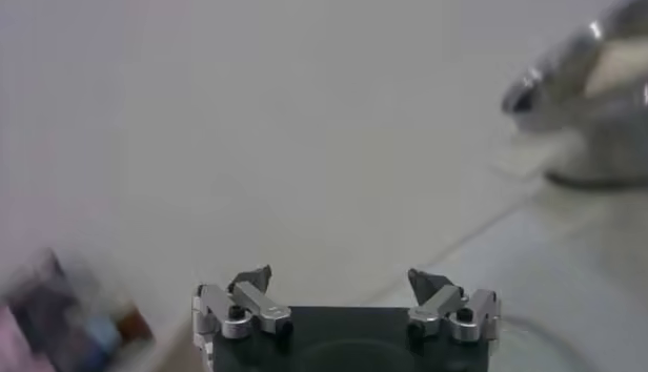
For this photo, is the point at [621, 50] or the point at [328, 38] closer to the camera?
the point at [621, 50]
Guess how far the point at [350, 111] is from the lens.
23.3 inches
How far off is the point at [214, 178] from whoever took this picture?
25.0 inches
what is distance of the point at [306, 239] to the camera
25.2 inches
